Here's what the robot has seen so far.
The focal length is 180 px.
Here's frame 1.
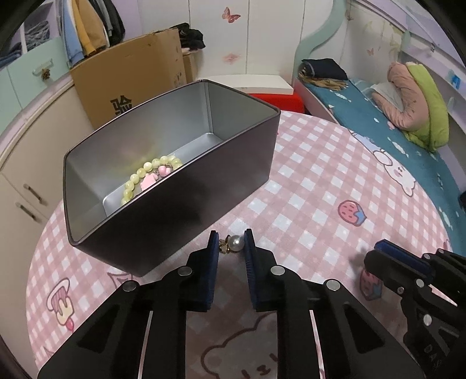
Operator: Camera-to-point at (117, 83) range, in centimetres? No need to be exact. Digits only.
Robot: 51
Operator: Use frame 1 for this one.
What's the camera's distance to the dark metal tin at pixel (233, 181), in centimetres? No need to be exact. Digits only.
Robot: 12
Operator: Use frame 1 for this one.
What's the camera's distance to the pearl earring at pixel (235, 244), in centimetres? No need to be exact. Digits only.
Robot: 12
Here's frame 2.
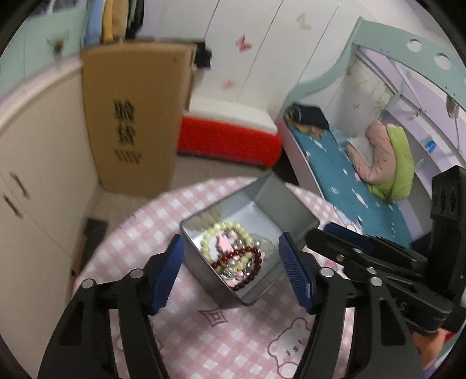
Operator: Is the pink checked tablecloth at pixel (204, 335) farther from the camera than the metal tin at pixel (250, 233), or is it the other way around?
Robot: metal tin
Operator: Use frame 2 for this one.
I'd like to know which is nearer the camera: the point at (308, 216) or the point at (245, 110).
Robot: point at (308, 216)
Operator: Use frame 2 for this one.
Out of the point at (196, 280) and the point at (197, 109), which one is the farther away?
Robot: point at (197, 109)
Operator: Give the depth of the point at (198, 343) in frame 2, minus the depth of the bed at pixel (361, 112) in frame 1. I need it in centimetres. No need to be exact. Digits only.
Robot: -67
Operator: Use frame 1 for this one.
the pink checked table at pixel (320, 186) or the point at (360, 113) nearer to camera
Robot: pink checked table at pixel (320, 186)
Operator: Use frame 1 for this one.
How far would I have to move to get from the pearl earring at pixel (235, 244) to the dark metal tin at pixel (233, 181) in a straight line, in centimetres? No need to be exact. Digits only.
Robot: 4
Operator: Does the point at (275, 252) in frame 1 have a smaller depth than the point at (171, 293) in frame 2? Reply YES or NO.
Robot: YES
